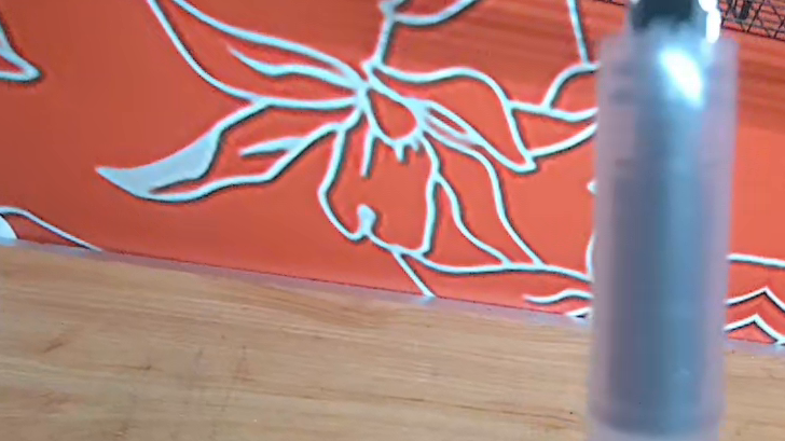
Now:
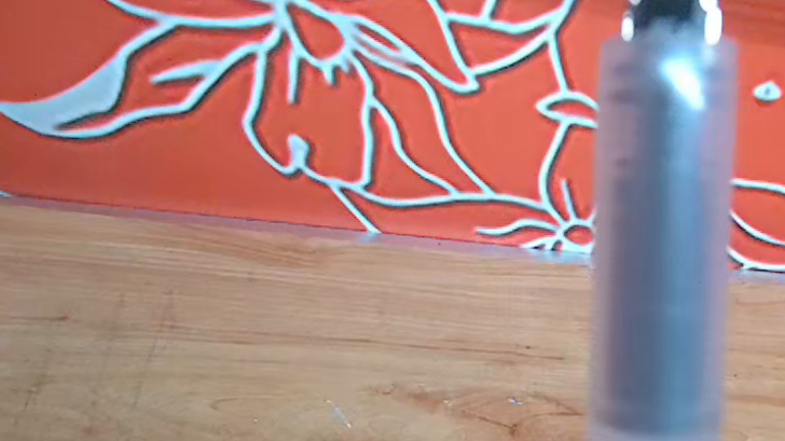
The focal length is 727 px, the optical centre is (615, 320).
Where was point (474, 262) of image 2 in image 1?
[522, 328]
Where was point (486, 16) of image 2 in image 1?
[547, 105]
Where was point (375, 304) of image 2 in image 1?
[430, 365]
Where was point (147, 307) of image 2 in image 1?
[222, 360]
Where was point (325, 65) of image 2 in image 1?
[397, 143]
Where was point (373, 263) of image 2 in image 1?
[429, 326]
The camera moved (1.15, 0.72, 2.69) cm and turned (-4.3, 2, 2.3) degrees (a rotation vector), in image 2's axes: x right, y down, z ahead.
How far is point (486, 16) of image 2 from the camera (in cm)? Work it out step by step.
In image 1: (547, 105)
Lens distortion: small, but non-square pixels can throw off triangulation
Depth ~ 47.2 cm
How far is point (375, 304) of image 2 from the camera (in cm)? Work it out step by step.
In image 1: (430, 365)
Lens distortion: small
Corrected for the turn = (430, 365) rotated by (4.3, -2, -2.3) degrees = (404, 319)
Shift in x = 404 - 375 = 29 px
Pixels from centre = 404 - 615 = -211 px
Depth = (focal length * move right - pixels from centre * move ahead) / shift = (727 * 1.15 - (-211) * 2.69) / 29 = (836.05 - (-567.59)) / 29 = 1403.64 / 29 = 48.4 cm
